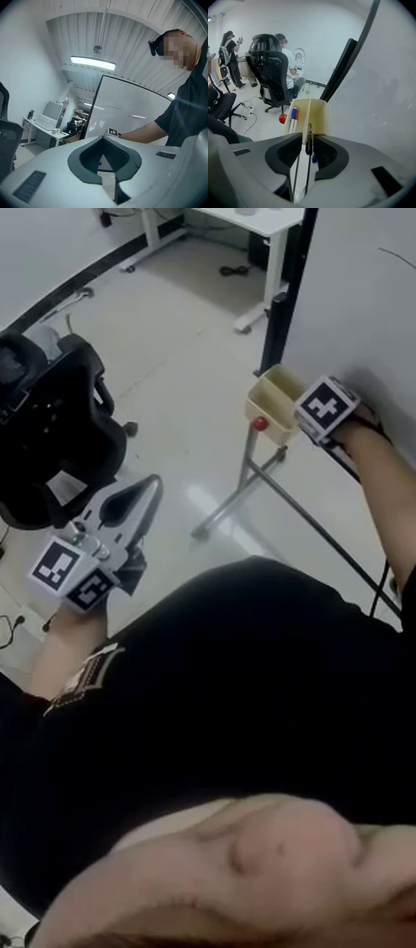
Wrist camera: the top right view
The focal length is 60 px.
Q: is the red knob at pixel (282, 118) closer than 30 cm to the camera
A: Yes
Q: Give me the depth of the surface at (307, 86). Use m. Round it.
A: 1.65
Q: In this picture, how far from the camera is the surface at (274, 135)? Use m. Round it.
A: 0.72
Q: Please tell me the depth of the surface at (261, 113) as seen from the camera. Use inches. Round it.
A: 33
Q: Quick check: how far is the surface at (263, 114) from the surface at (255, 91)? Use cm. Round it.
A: 68
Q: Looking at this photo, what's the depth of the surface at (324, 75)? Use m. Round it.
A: 1.68
